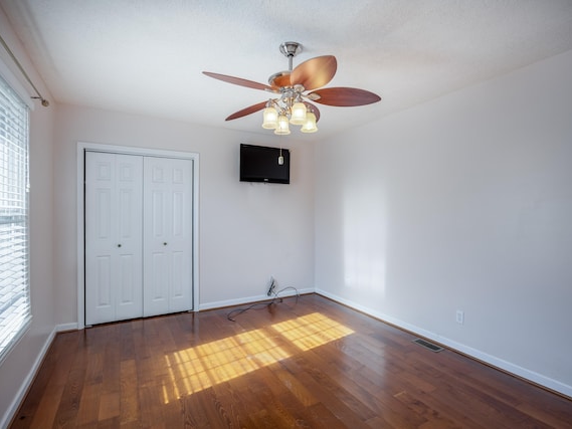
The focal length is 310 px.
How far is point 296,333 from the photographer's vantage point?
3.35m

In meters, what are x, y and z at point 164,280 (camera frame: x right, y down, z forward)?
(-1.55, 0.84, 3.92)

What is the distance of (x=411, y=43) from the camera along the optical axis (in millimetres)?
2119

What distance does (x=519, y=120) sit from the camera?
2477 millimetres

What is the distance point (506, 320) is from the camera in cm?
255

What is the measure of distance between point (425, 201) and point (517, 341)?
1.43 m

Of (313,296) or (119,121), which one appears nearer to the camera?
(119,121)

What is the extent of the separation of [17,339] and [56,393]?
529 mm

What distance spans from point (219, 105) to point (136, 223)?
1.74 m

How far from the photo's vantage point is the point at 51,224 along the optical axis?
323 centimetres

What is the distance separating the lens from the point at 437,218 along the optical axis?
3100 millimetres

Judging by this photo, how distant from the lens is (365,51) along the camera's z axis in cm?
222

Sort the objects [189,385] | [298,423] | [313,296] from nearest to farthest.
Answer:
[298,423]
[189,385]
[313,296]

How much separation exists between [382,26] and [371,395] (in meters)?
2.49

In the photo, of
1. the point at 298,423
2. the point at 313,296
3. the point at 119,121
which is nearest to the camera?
the point at 298,423

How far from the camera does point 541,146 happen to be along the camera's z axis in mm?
2356

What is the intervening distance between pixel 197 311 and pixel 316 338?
169 cm

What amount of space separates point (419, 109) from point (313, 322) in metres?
2.68

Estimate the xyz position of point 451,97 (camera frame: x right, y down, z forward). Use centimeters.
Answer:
(159, -112, 295)

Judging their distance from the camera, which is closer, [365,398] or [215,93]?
[365,398]

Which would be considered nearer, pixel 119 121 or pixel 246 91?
pixel 246 91

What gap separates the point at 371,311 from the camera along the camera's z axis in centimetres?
388

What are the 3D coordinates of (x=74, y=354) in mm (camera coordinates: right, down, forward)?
(-1948, 1288, 2849)
